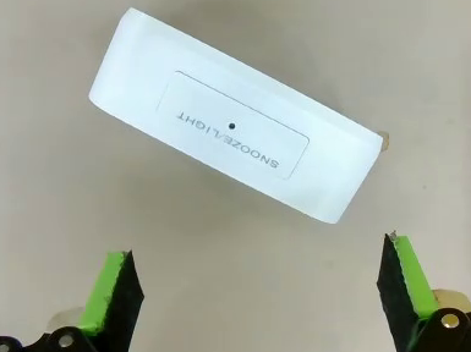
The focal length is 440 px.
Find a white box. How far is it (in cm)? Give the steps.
Location: (235, 117)
Edge pixels: (106, 53), (360, 184)
Span in the image = √((360 - 106)² + (184 - 53)²) = 286 px
Real span ≈ 13.2 cm
Distance = focal length · real span / span in the image = 440 · 13.2 / 286 = 20.3 cm
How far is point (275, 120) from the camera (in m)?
0.192
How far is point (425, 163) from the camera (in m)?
0.264
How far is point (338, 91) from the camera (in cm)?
26.2
